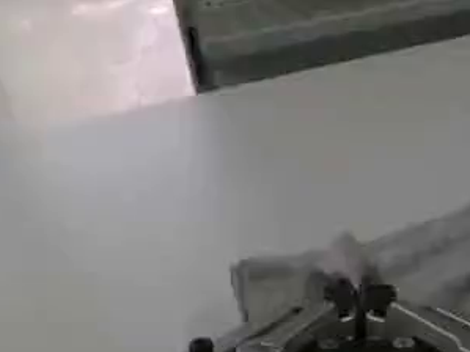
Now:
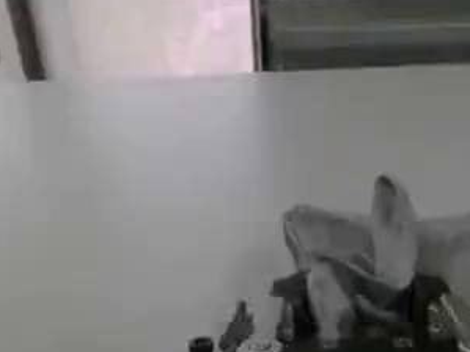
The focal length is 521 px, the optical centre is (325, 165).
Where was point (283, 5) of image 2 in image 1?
[210, 15]
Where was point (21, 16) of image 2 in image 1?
out of view
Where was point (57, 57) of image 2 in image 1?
out of view
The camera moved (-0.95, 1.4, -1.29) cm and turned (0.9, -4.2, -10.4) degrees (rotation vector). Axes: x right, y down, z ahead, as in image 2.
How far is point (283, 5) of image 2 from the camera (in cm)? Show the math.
Match in image 1: (210, 15)
Lens distortion: small
With the camera's turn undone = (210, 15) rotated by (-0.9, 4.2, 10.4) degrees = (277, 11)
Disparity in x = 277 − 283 = -6 px, too small to triangulate
Estimated depth ≈ 110.5 cm
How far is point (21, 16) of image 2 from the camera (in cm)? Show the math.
Match in image 1: out of view, so can't triangulate
Estimated depth ≈ 155.2 cm
